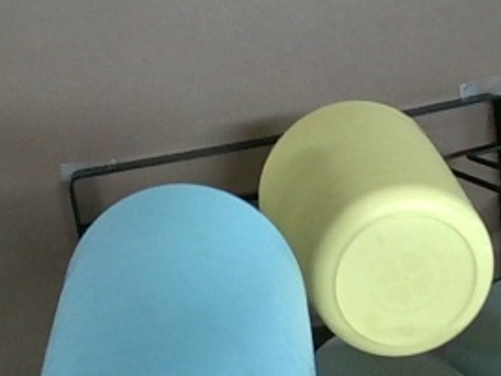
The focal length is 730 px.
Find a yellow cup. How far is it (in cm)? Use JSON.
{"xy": [386, 232], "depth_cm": 21.5}
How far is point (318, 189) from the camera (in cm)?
23.4
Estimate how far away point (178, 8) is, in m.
0.349
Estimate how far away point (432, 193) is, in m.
0.216
